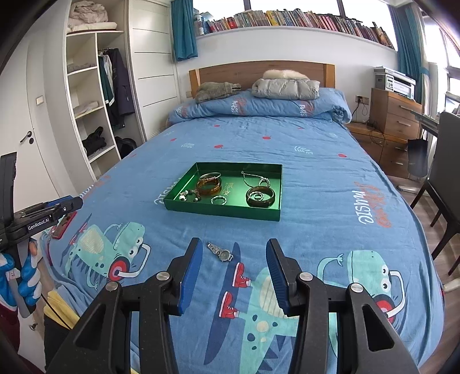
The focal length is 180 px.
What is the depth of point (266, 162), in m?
0.645
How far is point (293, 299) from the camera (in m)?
0.066
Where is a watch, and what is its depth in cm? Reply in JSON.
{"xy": [220, 252], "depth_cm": 33.8}
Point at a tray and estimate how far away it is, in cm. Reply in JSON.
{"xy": [230, 209], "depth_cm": 40.2}
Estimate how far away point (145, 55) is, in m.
1.183
